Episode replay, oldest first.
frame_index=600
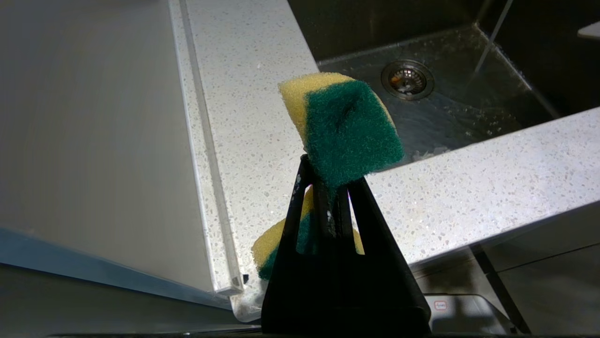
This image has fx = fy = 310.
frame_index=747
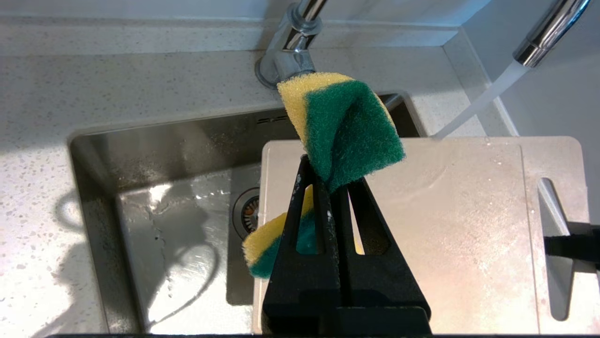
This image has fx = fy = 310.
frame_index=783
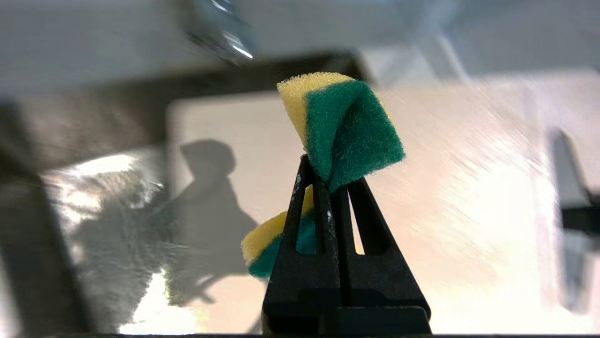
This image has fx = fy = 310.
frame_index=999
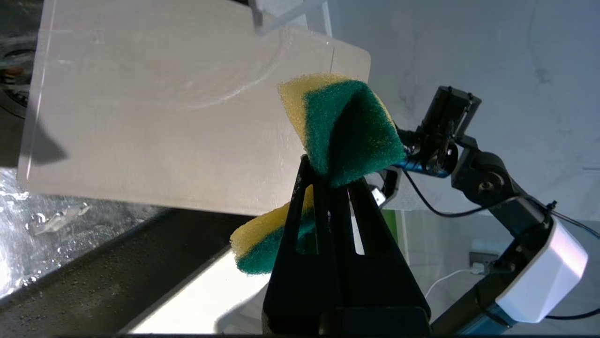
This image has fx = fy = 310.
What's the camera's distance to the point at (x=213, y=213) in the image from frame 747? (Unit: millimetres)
574mm, roughly.
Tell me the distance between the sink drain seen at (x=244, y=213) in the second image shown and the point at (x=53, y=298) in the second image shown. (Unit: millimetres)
It comes to 346mm.
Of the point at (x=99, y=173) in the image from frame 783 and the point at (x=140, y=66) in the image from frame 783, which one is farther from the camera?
The point at (x=99, y=173) in the image from frame 783 is the more distant one.
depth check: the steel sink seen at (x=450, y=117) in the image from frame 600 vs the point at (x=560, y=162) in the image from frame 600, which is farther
The steel sink seen at (x=450, y=117) in the image from frame 600 sits farther back.
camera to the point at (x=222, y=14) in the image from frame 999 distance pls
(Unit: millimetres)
Roughly 369mm.
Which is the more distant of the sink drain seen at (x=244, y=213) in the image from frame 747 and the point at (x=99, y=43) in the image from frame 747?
The sink drain seen at (x=244, y=213) in the image from frame 747 lies farther out.
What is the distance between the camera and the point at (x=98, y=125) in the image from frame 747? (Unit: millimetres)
The depth is 344mm.
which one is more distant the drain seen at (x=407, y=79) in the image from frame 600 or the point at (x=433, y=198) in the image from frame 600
It's the drain seen at (x=407, y=79) in the image from frame 600.
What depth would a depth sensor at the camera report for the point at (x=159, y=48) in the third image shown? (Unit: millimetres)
Maybe 390mm.
